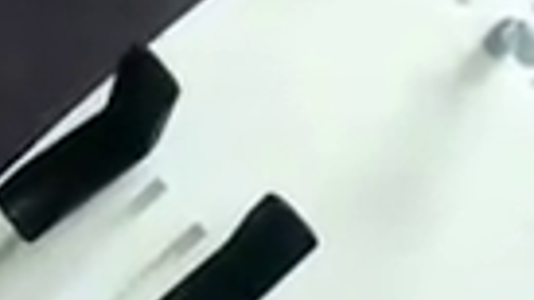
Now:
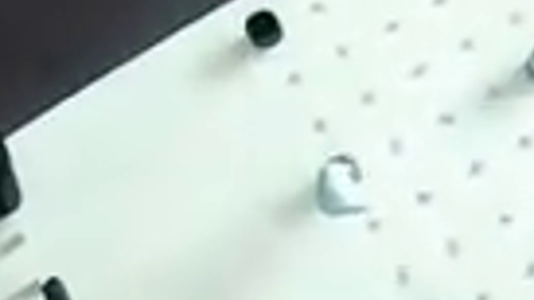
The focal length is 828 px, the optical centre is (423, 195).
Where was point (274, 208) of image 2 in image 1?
[439, 85]
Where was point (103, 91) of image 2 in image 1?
[219, 4]
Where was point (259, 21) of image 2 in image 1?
out of view
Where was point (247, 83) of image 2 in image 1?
out of view
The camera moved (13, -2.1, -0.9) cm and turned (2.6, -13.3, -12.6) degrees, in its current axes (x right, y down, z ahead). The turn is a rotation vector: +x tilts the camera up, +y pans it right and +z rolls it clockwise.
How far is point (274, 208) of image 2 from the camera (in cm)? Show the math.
Same point in image 1: (439, 85)
Lens distortion: small
Corrected for the turn = (439, 85) rotated by (-2.6, 13.3, 12.6) degrees = (654, 148)
Shift in x = 654 - 274 = 380 px
Pixels from centre = 654 - 423 = 231 px
Depth = (focal length * move right - pixels from centre * move ahead) / shift = (828 * 13 - 231 * (-0.9)) / 380 = (10764 - (-207.9)) / 380 = 10971.9 / 380 = 28.9 cm
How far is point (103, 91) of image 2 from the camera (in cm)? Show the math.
Same point in image 1: (219, 4)
Lens distortion: too large to triangulate
Estimated depth ~ 29.4 cm
